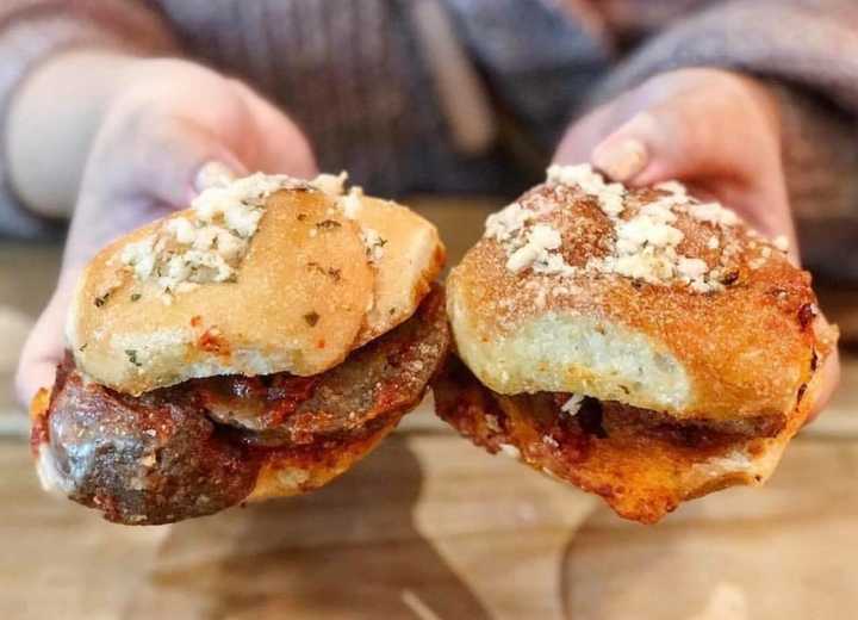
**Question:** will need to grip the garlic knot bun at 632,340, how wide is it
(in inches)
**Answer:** about 2.9 in

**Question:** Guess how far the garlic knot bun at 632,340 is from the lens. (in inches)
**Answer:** about 10.8 in

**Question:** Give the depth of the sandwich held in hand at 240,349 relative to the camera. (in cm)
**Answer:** about 27.8 cm

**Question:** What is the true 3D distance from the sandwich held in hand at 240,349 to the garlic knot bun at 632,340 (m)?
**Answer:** about 0.073 m

